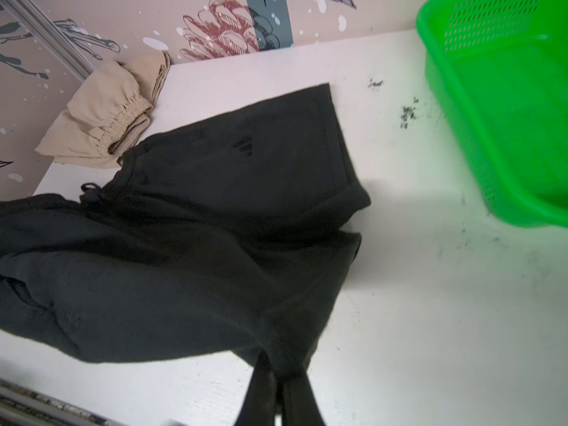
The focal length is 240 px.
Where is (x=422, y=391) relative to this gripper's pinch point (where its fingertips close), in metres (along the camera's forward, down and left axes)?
(0.174, 0.135, -0.155)

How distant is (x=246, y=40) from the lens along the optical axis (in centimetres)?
57.5

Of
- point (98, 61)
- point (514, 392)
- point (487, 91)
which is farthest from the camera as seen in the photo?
point (98, 61)

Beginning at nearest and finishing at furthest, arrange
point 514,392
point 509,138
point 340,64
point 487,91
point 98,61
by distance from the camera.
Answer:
point 514,392
point 509,138
point 487,91
point 340,64
point 98,61

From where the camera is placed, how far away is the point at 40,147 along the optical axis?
1.846 ft

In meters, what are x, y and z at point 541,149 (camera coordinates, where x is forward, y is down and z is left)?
(0.335, -0.082, -0.355)

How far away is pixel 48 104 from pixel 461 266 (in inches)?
39.02

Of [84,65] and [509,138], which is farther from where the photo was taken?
[84,65]

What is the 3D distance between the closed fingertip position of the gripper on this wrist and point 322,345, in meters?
0.243

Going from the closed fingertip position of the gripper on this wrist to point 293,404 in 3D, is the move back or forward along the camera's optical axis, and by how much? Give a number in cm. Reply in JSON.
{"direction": "back", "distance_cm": 3.2}

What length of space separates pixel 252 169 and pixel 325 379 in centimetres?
30.7

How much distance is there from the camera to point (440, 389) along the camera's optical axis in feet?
0.873

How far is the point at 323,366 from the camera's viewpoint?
298 millimetres

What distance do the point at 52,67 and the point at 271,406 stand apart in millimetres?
958

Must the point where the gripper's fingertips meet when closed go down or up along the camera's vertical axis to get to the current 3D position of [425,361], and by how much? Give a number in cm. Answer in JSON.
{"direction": "down", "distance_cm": 10.9}

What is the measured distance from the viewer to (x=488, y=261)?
302 millimetres

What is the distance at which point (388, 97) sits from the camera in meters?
0.434

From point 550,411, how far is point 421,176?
27.0cm

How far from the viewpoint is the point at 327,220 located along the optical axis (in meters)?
0.349

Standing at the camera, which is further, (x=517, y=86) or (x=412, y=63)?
(x=412, y=63)

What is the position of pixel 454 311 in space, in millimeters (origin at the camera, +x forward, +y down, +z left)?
(290, 110, -203)

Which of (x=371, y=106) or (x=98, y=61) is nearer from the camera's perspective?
(x=371, y=106)

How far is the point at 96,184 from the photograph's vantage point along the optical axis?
51.8cm

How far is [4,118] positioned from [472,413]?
100.6 cm

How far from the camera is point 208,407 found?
309 millimetres

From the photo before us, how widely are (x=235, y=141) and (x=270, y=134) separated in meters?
0.067

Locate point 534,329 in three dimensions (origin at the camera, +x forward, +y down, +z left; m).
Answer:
(0.268, 0.119, -0.274)
